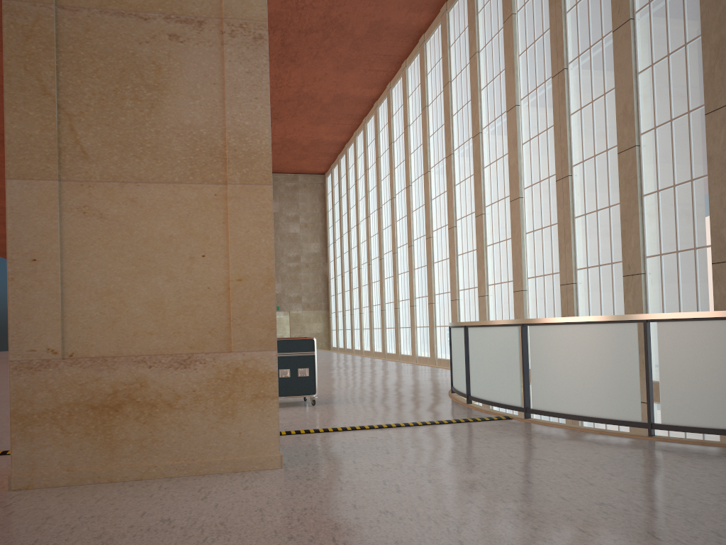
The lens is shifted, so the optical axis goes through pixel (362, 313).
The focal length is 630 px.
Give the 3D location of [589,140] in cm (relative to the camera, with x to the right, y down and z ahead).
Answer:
(702, -535, 1945)

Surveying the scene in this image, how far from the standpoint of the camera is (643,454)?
25.8ft

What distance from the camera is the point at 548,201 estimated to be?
71.8ft

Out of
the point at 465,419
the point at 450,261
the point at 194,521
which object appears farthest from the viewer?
the point at 450,261

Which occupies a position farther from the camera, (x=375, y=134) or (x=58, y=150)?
(x=375, y=134)

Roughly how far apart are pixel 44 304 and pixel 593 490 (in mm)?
6309

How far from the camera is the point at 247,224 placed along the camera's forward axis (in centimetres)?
776

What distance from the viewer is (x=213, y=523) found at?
220 inches

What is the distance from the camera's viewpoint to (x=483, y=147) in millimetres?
26890

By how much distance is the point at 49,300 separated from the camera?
284 inches

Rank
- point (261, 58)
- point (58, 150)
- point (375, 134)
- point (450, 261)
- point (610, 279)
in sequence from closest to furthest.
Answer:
point (58, 150) → point (261, 58) → point (610, 279) → point (450, 261) → point (375, 134)

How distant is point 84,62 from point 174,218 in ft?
6.83

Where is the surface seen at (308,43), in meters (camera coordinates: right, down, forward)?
(-3.00, -14.72, 34.22)

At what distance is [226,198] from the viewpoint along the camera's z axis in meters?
7.74

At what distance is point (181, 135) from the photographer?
7.64 m

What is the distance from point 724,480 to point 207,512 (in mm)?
5254

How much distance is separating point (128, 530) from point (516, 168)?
69.8 feet

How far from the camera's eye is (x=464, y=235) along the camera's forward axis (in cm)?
2924

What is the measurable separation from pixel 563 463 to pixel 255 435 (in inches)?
147

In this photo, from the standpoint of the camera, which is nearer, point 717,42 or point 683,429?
point 683,429

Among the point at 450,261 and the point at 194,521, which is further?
the point at 450,261

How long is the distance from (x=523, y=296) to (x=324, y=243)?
41.1 metres

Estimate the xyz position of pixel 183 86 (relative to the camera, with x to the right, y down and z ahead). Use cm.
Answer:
(-219, -278, 766)
